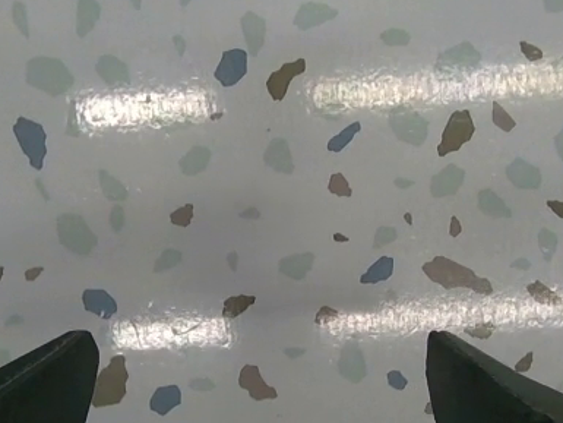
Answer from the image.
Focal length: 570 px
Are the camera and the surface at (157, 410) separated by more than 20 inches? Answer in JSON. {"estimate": false}
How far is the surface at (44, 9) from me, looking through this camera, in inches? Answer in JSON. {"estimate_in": 9.3}
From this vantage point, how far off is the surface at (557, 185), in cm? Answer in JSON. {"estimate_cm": 23.5}
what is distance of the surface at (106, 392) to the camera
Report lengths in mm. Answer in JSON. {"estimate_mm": 247}
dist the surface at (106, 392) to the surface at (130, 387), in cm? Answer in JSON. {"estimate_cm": 1.2}
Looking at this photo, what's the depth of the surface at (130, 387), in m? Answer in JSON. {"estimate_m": 0.247}
